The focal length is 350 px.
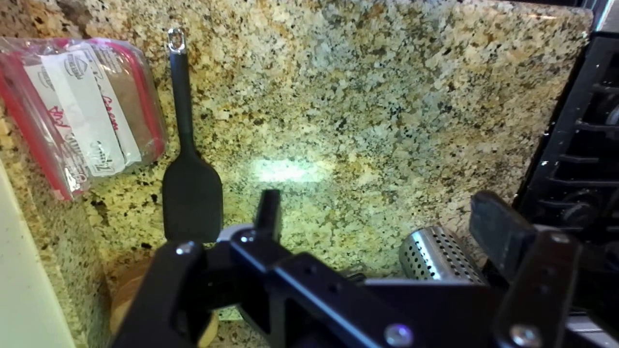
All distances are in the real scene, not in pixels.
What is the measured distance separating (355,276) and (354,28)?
45.4 cm

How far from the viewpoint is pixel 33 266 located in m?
0.482

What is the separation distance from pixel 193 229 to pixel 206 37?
30.8 cm

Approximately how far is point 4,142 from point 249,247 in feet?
1.443

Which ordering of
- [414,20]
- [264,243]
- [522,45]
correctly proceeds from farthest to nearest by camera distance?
1. [522,45]
2. [414,20]
3. [264,243]

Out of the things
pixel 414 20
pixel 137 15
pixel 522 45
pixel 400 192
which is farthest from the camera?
pixel 400 192

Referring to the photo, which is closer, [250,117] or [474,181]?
[250,117]

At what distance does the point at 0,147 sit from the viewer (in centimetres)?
40.1

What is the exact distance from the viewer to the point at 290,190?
0.593m

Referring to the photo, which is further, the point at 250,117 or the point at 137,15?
the point at 250,117

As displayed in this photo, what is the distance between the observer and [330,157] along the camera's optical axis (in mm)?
568

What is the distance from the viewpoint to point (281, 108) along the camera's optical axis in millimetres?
519

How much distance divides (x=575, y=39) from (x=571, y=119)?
118 mm

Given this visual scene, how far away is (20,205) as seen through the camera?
0.443 m

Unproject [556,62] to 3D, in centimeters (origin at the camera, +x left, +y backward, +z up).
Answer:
(-36.0, -52.2, 16.6)

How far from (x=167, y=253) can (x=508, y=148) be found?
61.3cm

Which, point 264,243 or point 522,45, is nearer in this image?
point 264,243

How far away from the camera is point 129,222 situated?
595mm

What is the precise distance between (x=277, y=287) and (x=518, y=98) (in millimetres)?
577

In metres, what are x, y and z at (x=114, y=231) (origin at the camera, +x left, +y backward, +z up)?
(0.333, -0.600, -0.095)

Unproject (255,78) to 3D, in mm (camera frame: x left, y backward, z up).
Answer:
(78, -493, 134)

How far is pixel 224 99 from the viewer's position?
0.504m

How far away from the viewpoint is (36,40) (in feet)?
1.274
